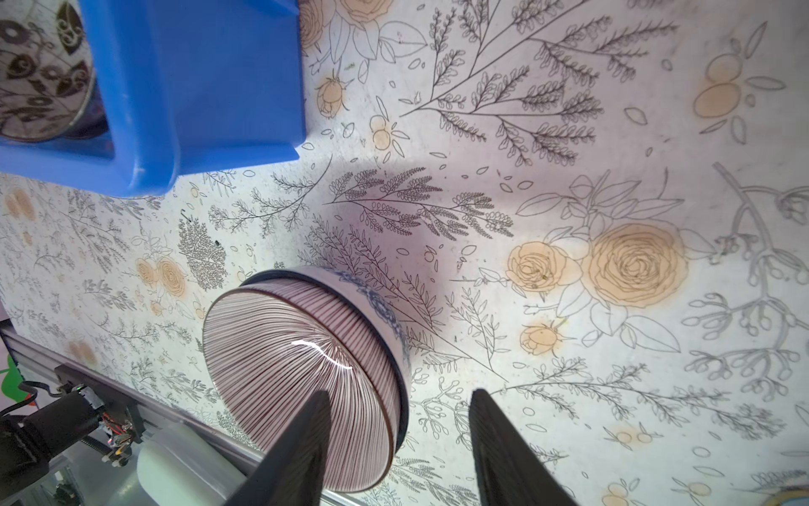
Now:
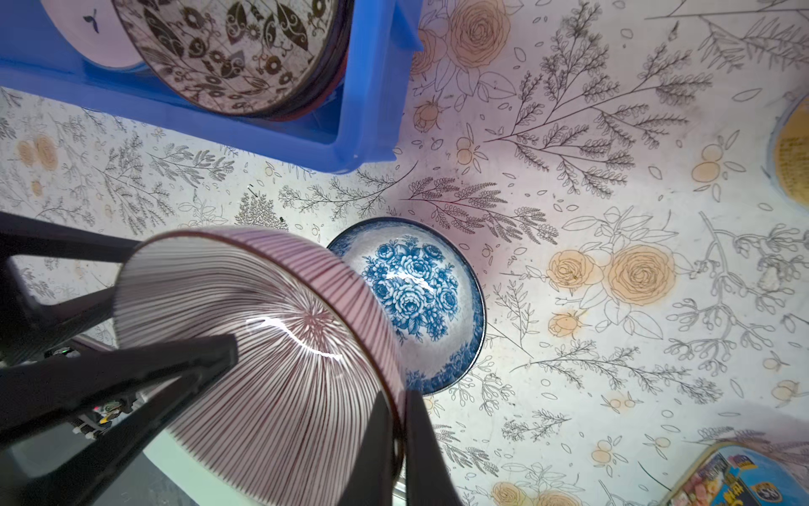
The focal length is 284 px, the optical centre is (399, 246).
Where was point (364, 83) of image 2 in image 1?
[111, 64]
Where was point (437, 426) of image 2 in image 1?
[414, 461]
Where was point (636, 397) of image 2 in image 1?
[652, 430]
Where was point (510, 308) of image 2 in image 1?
[469, 322]
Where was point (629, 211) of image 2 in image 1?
[605, 179]
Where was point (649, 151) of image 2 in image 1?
[621, 86]
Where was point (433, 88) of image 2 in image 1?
[331, 60]
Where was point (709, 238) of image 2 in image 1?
[735, 202]
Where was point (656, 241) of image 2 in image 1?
[651, 215]
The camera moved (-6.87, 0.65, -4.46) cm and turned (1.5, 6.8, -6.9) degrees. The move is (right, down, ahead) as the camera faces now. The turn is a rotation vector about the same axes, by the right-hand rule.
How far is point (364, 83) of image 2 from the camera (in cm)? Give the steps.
Match in image 1: (111, 64)
Lens distortion: small, but non-square pixels can throw off triangulation
Estimated depth ≈ 11.5 cm
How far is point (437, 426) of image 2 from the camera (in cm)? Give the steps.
Match in image 1: (414, 461)
Lens distortion: small, but non-square pixels can throw off triangulation
Estimated depth ≈ 26.1 cm
